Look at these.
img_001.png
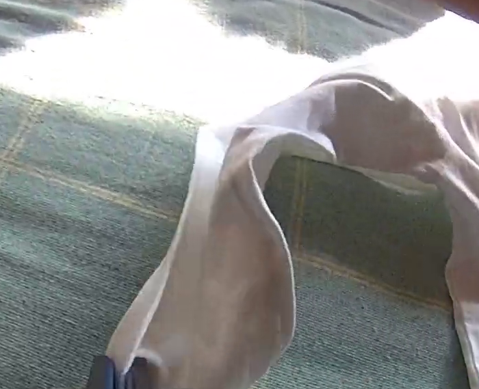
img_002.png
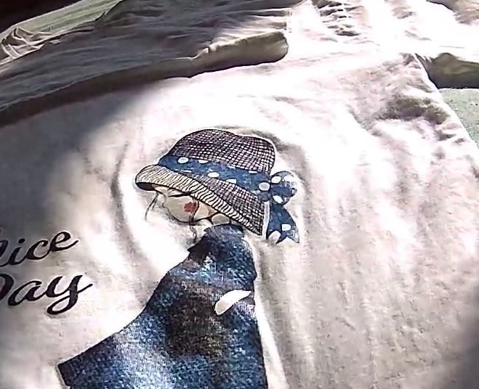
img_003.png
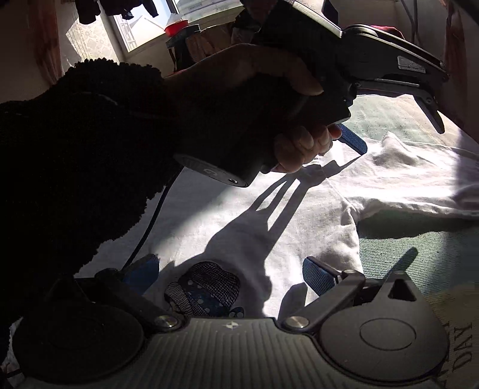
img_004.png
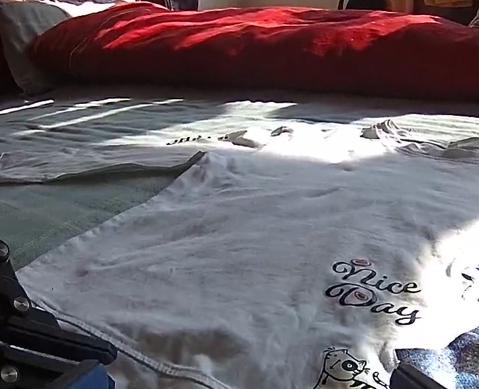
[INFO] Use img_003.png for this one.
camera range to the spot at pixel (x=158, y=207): 259 millimetres
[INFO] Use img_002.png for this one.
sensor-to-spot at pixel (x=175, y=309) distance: 179 millimetres
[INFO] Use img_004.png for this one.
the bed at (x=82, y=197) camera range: 521 millimetres
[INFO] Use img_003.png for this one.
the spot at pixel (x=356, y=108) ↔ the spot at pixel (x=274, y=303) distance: 373 millimetres
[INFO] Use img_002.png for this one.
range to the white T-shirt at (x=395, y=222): 199 millimetres
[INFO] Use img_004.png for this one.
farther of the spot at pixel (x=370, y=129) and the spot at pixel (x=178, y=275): The spot at pixel (x=370, y=129)
